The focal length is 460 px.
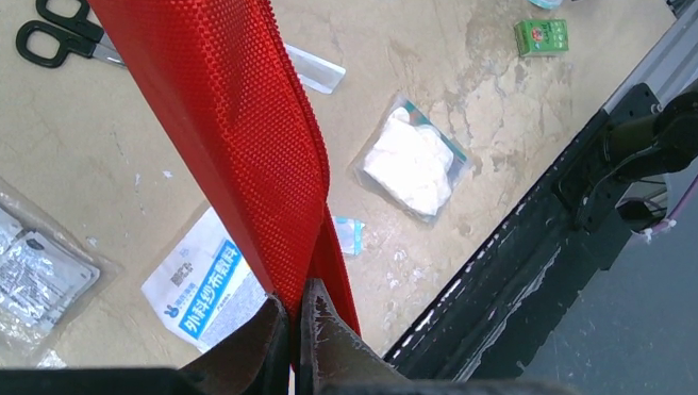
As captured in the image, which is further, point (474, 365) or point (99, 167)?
point (474, 365)

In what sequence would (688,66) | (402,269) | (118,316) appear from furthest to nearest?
(688,66), (402,269), (118,316)

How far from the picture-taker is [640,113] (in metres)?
0.549

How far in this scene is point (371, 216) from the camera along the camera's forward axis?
40.4 centimetres

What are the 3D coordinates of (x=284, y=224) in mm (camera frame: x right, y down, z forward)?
(-16, 7, 112)

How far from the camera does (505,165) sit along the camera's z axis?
47.2cm

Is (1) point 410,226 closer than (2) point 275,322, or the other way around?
(2) point 275,322

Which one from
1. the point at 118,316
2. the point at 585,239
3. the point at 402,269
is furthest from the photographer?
the point at 585,239

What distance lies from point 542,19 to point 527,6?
32mm

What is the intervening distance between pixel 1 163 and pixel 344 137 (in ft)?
0.839

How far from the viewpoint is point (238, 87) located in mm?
95

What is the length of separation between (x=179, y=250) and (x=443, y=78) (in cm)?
29.5

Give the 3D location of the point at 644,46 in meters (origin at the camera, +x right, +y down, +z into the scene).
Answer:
(0.365, -0.187, 0.586)

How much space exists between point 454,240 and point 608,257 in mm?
191

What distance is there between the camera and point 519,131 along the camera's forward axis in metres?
0.486

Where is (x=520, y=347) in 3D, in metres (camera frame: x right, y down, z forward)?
(0.163, 0.144, 0.439)

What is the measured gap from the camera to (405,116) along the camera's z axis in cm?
42.2

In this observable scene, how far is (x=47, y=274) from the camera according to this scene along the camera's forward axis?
0.937 feet

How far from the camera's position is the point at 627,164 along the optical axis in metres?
0.484

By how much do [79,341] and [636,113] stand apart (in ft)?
1.997

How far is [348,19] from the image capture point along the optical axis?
420 mm

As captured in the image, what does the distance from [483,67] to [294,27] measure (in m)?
0.202

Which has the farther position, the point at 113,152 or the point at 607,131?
the point at 607,131
